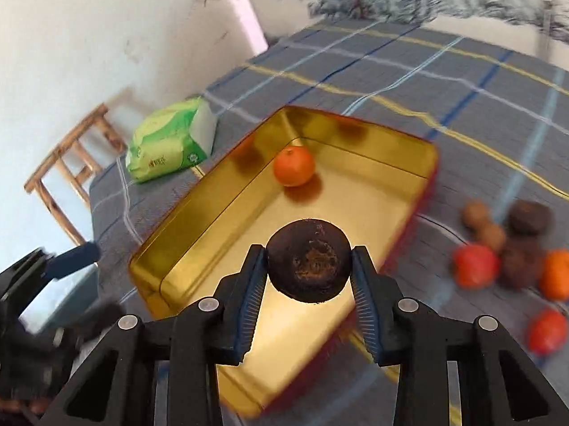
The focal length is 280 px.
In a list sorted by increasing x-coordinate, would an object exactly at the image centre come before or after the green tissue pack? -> After
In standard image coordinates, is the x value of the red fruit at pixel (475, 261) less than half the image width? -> No
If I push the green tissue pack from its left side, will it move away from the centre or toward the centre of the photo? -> Toward the centre
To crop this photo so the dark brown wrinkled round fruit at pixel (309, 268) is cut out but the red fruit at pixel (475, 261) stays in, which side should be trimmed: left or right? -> Left
